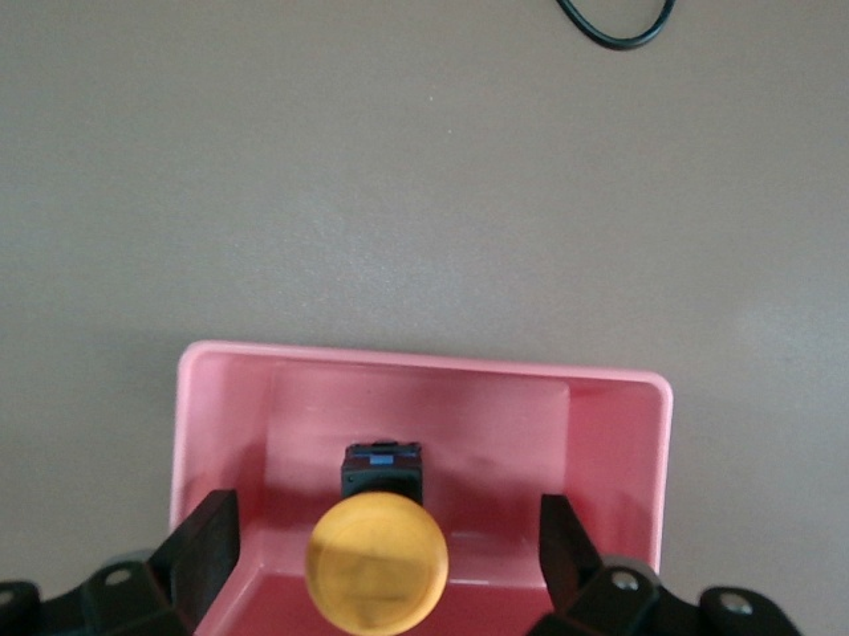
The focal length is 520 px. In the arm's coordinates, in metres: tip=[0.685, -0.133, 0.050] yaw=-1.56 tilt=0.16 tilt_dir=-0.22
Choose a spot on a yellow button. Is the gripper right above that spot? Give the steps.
Yellow button: pixel (376, 550)
Where the gripper would land: (394, 506)
Error right in the picture ≈ -0.004 m
Error up in the picture ≈ -0.002 m
Picture right, in the arm's axes = (cos(yaw), sin(yaw)) = (cos(-1.56), sin(-1.56)) = (0.011, -1.000)
Picture up, in the arm's axes = (-sin(yaw), cos(yaw)) = (1.000, 0.011)
Move = error right × picture right + error up × picture up = -0.004 × (0.011, -1.000) + (-0.002) × (1.000, 0.011) = (-0.002, 0.004) m
Target = tip + move = (0.685, -0.133) + (-0.002, 0.004) = (0.683, -0.129) m
Distance to move = √((-0.002)² + 0.004²) = 0.004 m
Lined up (within 0.02 m)? 0.004 < 0.02, so yes
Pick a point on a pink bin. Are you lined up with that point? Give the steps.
Pink bin: pixel (269, 414)
Where the gripper would land: (394, 506)
Error right in the picture ≈ -0.053 m
Error up in the picture ≈ 0.024 m
Picture right, in the arm's axes = (cos(yaw), sin(yaw)) = (cos(-1.56), sin(-1.56)) = (0.011, -1.000)
Picture up, in the arm's axes = (-sin(yaw), cos(yaw)) = (1.000, 0.011)
Move = error right × picture right + error up × picture up = -0.053 × (0.011, -1.000) + 0.024 × (1.000, 0.011) = (0.023, 0.053) m
Target = tip + move = (0.685, -0.133) + (0.023, 0.053) = (0.708, -0.080) m
Distance to move = √(0.023² + 0.053²) = 0.058 m
Lined up (within 0.02 m)? 0.058 ≥ 0.02, so no
